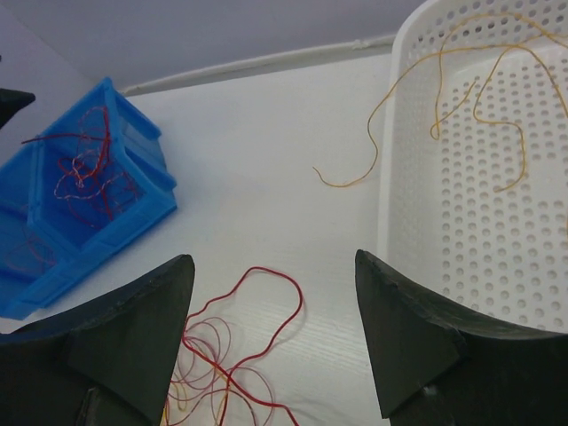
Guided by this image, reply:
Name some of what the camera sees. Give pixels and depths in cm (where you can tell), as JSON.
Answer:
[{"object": "white basket", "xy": [399, 177], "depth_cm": 29.1}, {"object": "yellow-orange cable", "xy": [479, 98]}]

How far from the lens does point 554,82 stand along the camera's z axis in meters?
0.330

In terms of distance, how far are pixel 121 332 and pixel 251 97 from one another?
0.504 m

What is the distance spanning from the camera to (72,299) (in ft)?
1.712

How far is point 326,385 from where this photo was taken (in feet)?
1.010

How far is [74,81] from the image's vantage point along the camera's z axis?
76.0cm

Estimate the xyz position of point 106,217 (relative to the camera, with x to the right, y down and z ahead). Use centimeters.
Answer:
(-28.6, 0.4, 55.7)

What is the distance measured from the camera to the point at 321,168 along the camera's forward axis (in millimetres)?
418

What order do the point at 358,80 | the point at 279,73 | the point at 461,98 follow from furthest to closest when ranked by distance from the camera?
the point at 279,73 → the point at 358,80 → the point at 461,98

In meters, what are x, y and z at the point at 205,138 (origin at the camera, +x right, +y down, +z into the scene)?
(-0.125, -0.119, 0.547)

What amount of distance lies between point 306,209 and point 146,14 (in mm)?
450

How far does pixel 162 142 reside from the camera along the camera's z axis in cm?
59.5

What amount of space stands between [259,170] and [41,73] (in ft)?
1.872

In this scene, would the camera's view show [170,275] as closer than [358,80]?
Yes

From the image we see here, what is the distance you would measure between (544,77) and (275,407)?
405 mm

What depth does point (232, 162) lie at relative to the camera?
0.494 meters

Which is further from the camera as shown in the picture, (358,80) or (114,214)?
(114,214)

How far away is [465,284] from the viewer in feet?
0.950
